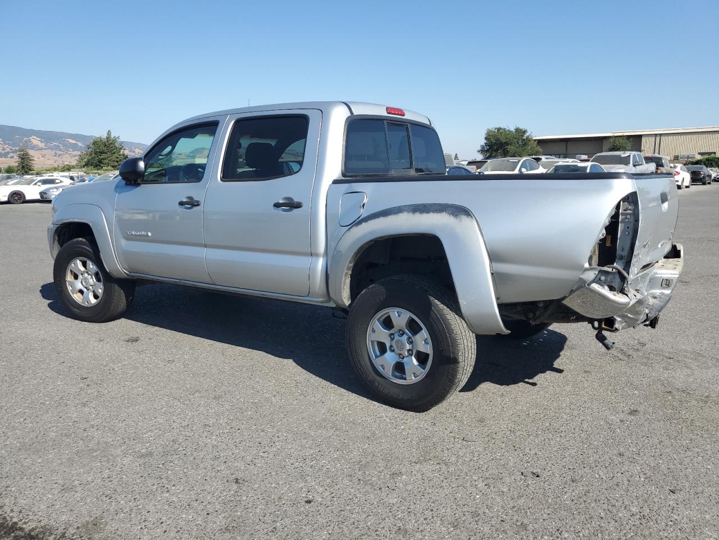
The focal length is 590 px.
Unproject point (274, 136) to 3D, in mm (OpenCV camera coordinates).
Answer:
(-651, -1027, 4508)

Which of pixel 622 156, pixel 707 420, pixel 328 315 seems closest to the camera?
pixel 707 420

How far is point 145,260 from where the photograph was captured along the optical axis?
5195 mm

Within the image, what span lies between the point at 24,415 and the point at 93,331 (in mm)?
1892

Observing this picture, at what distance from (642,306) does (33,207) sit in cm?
2818

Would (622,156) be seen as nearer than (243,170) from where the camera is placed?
No

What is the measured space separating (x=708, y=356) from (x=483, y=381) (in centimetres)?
197

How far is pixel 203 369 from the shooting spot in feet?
14.9

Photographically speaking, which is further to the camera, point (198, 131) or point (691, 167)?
point (691, 167)

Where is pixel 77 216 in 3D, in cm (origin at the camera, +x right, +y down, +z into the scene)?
(-271, -51, 563)

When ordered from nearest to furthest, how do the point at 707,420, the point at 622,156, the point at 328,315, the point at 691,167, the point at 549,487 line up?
1. the point at 549,487
2. the point at 707,420
3. the point at 328,315
4. the point at 622,156
5. the point at 691,167

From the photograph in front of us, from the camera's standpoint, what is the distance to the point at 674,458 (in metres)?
3.17

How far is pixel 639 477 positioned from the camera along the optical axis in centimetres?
299

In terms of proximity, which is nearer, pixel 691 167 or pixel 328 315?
pixel 328 315

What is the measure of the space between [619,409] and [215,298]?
4525 millimetres

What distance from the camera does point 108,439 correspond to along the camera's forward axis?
341cm

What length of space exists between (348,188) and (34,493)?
8.25ft

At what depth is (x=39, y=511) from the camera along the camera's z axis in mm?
2734

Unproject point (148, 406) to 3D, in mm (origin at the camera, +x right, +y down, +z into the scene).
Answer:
(-1396, 903, 3865)

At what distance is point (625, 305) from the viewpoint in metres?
3.27

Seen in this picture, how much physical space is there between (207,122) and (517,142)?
61416 mm

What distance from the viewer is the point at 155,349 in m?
5.04

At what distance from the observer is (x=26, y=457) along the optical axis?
3.21m
